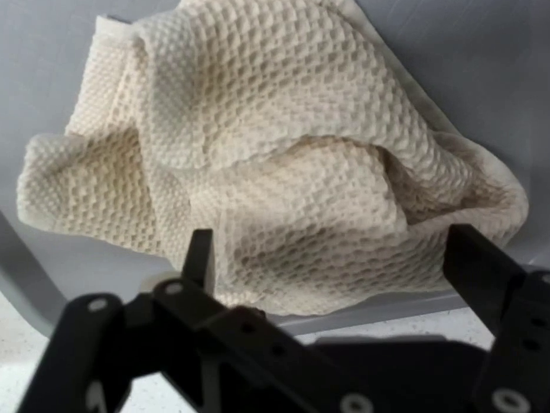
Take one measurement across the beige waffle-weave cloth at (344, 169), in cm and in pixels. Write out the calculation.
Physical size ≈ 19.1 cm
Opposite edges: (85, 66), (512, 236)
Size in the image = √((512 - 85)² + (236 - 66)²) = 460 px
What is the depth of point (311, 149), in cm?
16.1
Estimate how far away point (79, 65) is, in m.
0.188
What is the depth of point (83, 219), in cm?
17.8
